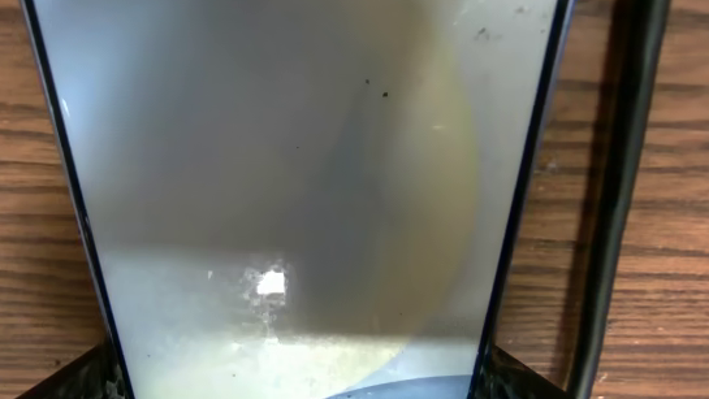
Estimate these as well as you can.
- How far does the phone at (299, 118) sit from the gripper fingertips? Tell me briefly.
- From the fingertips, the distance to the phone at (299, 118) comes to 5.7 centimeters.
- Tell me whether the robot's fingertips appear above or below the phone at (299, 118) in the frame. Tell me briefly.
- In the frame, the robot's fingertips are below the phone at (299, 118).
